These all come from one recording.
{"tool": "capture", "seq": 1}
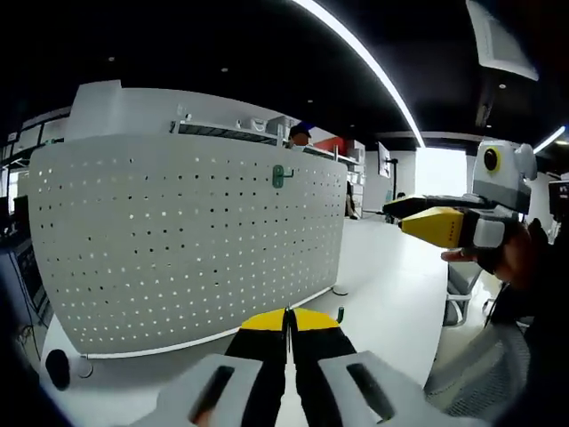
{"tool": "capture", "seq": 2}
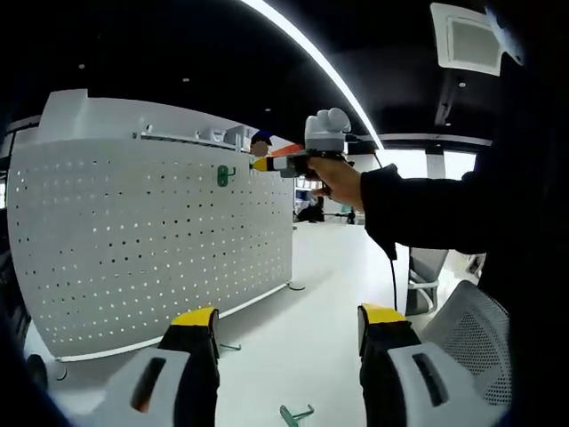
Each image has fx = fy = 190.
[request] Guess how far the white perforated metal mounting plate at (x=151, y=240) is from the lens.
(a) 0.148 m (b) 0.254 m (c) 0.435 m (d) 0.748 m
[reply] (b)
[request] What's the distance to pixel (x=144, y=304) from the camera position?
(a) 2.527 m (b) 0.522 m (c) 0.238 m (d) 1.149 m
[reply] (c)
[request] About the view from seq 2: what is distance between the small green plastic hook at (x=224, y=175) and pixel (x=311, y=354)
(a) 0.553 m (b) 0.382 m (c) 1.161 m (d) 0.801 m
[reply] (b)
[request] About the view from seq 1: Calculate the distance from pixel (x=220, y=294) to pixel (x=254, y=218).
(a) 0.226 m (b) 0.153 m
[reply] (b)
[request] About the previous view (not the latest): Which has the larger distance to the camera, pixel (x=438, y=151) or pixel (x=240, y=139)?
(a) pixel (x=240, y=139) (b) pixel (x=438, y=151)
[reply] (b)
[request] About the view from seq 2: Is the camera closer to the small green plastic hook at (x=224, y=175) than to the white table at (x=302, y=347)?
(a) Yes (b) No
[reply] (b)
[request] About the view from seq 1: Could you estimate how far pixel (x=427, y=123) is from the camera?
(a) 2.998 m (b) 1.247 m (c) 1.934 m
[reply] (a)
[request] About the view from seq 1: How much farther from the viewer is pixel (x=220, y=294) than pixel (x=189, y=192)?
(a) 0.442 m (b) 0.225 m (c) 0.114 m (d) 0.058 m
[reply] (d)
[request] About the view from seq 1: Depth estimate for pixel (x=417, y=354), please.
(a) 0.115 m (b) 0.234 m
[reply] (b)
